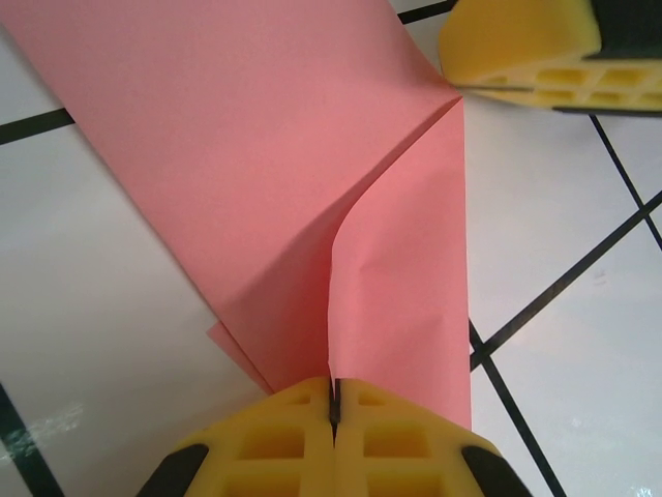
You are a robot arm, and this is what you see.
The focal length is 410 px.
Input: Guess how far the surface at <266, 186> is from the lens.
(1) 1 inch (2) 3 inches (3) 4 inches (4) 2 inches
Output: 3
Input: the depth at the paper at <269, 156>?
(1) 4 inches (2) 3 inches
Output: 1
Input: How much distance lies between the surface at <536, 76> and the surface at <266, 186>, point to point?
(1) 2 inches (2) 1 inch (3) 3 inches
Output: 3
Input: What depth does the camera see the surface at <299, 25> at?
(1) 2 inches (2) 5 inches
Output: 2
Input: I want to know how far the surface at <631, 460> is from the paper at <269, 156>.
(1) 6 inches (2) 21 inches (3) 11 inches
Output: 1
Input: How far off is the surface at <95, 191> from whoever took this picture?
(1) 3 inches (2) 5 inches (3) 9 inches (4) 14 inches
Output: 1
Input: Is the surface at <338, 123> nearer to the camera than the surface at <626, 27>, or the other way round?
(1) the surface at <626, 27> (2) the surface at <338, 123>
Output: 1
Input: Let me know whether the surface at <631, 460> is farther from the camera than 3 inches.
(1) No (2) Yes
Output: 2
